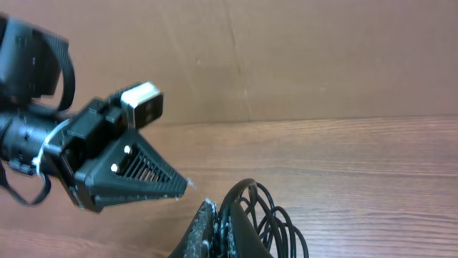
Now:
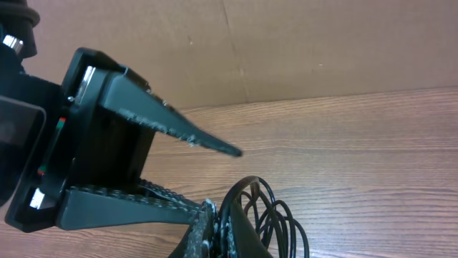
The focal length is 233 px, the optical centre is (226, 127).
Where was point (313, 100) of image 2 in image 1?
[314, 122]
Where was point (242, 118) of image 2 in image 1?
[244, 136]
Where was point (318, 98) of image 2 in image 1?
[318, 120]
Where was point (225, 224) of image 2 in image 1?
on the gripper
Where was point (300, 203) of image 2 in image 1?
[298, 224]
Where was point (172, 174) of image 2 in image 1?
hidden
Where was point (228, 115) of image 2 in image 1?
[230, 132]
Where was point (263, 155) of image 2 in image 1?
[263, 174]
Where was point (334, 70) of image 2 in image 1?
[334, 94]
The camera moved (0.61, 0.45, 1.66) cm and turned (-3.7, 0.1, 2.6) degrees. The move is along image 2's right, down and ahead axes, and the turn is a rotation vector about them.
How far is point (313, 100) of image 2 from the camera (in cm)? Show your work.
In image 1: (314, 122)
Lens distortion: small
With the camera's turn undone = (314, 122) rotated by (3.7, -0.1, -2.6) degrees = (313, 103)
Shift in y = 103 − 100 = 3 px, too small to triangulate
Estimated depth ≈ 63.2 cm
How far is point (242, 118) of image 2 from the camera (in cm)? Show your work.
In image 1: (244, 136)
Lens distortion: small
With the camera's turn undone = (244, 136) rotated by (3.7, -0.1, -2.6) degrees = (244, 120)
Shift in x = 244 − 242 = 2 px, too small to triangulate
Estimated depth ≈ 66.3 cm
